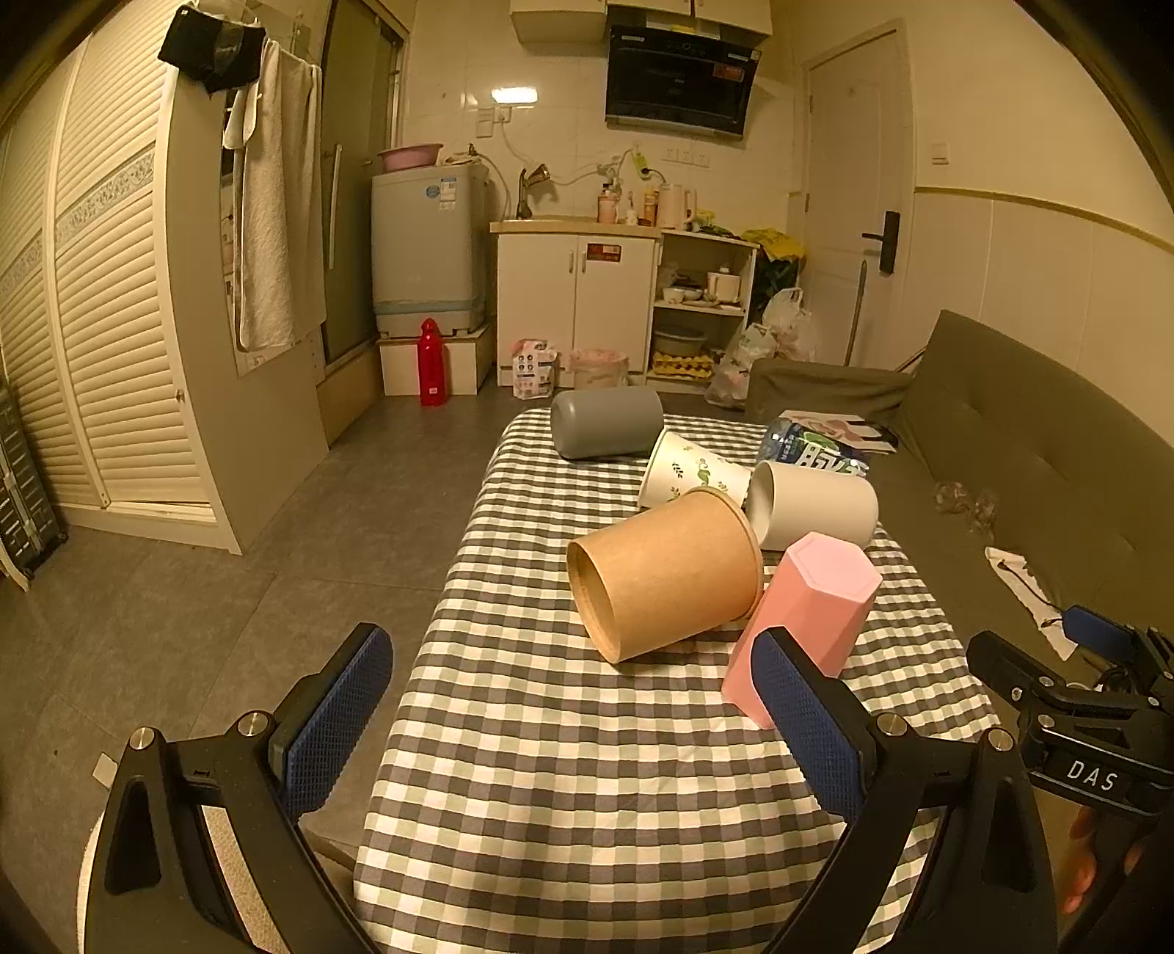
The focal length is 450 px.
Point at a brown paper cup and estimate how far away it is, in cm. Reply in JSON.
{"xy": [674, 571], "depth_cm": 21.8}
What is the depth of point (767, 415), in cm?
116.8
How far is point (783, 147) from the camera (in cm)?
166.9
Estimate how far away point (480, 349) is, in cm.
198.0
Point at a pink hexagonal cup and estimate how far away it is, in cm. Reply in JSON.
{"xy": [821, 591], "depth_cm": 17.1}
